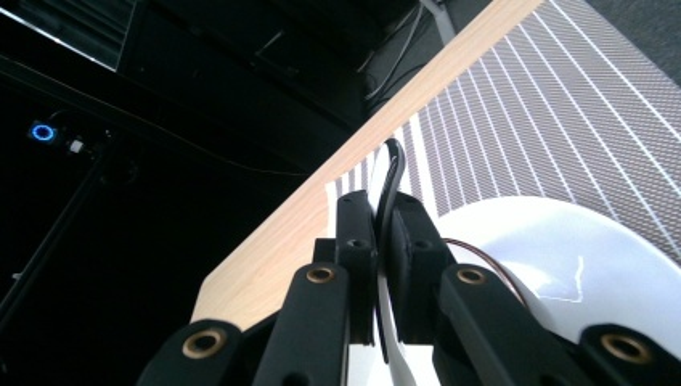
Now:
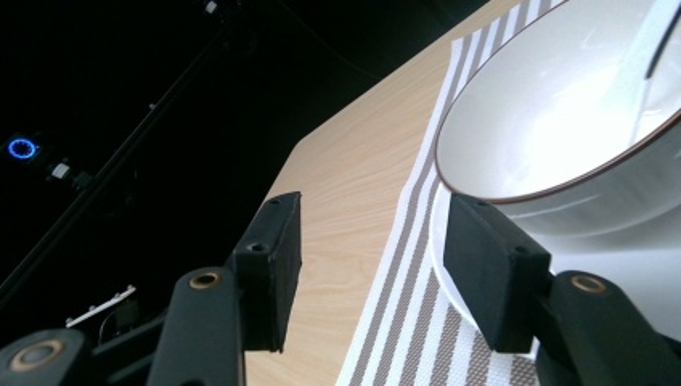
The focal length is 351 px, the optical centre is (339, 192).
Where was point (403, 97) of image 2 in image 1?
[296, 240]
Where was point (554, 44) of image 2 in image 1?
hidden
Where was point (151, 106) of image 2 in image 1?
[17, 275]
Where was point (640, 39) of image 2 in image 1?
hidden
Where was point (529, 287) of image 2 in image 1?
on the gripper
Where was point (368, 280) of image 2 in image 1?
out of view
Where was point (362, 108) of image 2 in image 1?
[260, 246]
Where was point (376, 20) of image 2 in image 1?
[256, 122]
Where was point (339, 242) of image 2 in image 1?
out of view
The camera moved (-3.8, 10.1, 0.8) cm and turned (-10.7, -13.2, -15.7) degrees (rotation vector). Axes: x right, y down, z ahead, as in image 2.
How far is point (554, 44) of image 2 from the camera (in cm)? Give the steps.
Same point in image 1: hidden, so can't triangulate
Depth by eye ≈ 16.9 cm
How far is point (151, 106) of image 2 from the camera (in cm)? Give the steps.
Same point in image 1: (17, 275)
Lens distortion: small
Corrected for the turn = (17, 275) rotated by (10.7, 13.2, 15.7) degrees = (142, 136)
Shift in y = 136 - 106 = 30 px
Pixels from centre = 136 - 192 = -56 px
Depth = (focal length · move down - pixels from centre · move ahead) / shift = (351 · 10.1 - (-56) · 0.8) / 30 = (3545.1 - (-44.8)) / 30 = 3589.9 / 30 = 119.7 cm
